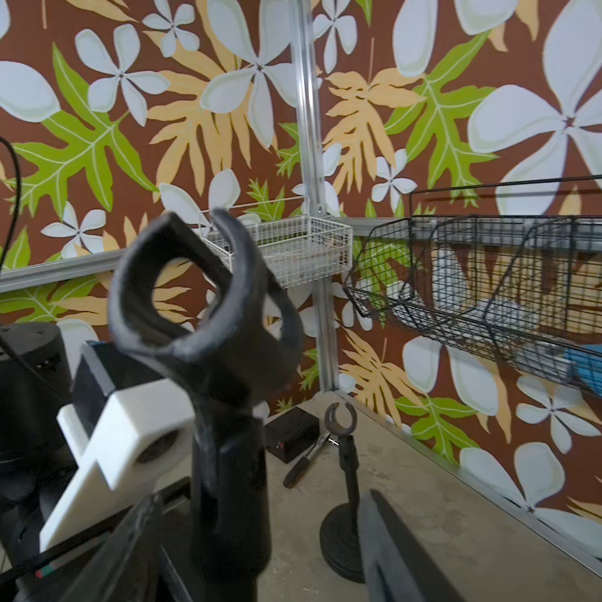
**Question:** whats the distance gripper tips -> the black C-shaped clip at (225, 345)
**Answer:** 5.2 cm.

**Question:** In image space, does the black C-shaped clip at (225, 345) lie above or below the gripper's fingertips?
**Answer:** Above.

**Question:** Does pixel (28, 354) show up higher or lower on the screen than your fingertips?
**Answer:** Higher.

